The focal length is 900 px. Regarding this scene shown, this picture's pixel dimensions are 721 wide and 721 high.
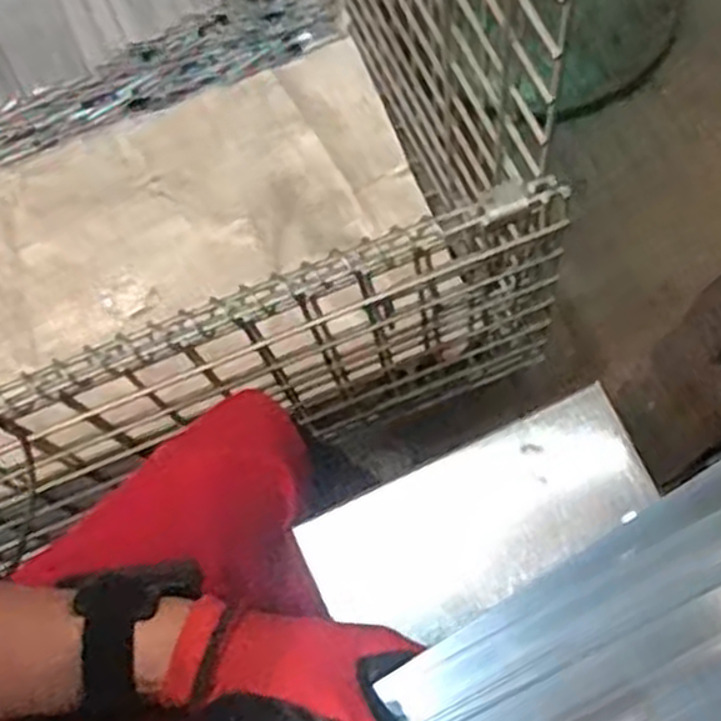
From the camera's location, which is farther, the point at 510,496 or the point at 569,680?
the point at 510,496

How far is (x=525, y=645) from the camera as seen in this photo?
415 mm

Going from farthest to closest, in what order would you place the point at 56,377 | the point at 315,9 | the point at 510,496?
the point at 315,9
the point at 56,377
the point at 510,496

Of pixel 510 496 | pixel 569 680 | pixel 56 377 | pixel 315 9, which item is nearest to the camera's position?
pixel 569 680

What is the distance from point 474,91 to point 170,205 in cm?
44.8

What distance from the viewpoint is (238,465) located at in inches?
24.83

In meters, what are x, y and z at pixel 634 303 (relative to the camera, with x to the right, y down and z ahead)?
(0.356, -0.074, 1.156)

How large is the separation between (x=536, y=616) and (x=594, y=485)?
6.89 inches

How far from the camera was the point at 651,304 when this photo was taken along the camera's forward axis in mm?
1156

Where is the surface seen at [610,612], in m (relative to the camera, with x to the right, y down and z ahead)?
(0.121, 0.122, 0.417)

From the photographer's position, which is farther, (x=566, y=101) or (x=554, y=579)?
(x=566, y=101)

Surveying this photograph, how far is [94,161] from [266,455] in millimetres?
631

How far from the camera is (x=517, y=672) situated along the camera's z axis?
0.412 meters

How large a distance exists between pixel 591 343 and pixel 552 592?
77.7cm

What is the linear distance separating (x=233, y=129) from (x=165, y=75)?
9.2 cm

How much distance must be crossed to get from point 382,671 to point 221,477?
246 millimetres

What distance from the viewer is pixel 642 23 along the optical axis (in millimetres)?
1156

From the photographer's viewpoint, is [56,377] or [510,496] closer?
[510,496]

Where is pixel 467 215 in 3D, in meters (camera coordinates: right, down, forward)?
(0.083, -0.108, 0.695)

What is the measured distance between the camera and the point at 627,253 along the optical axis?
116.2 centimetres

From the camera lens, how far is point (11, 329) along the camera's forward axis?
3.539 feet

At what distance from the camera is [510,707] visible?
0.405m

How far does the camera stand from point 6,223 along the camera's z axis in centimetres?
112.2
